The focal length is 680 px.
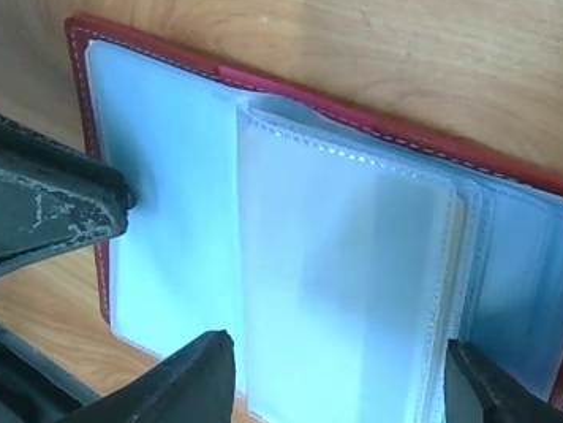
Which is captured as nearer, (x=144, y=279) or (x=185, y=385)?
(x=185, y=385)

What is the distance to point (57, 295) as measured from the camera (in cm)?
28.0

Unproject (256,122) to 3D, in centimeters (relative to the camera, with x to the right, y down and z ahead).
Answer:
(-0.5, -1.9, 15.2)

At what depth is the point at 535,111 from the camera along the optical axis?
119 mm

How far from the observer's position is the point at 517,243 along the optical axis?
0.12 metres

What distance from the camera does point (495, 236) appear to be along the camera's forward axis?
0.13 meters

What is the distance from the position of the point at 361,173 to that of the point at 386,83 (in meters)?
0.02

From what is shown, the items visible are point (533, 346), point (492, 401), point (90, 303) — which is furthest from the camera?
point (90, 303)

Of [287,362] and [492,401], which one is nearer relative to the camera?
[492,401]

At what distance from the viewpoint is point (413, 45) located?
5.14 inches

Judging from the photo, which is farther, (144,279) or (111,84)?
(144,279)

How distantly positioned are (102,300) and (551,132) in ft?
0.59

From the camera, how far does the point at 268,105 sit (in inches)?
6.05

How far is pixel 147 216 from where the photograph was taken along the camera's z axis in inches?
7.81

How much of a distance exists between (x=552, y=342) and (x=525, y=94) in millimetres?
49

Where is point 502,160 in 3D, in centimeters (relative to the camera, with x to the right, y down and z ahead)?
(4.2, -1.0, 12.7)

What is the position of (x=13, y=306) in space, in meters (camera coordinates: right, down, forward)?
(-0.118, 0.043, 0.316)

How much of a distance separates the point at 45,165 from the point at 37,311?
5.30 inches

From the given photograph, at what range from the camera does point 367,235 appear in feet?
0.48

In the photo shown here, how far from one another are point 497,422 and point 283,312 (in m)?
0.09

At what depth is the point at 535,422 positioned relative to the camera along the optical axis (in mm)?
87

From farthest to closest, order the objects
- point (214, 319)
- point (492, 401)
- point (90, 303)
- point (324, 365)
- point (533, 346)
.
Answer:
point (90, 303) → point (214, 319) → point (324, 365) → point (533, 346) → point (492, 401)

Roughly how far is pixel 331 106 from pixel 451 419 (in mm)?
70
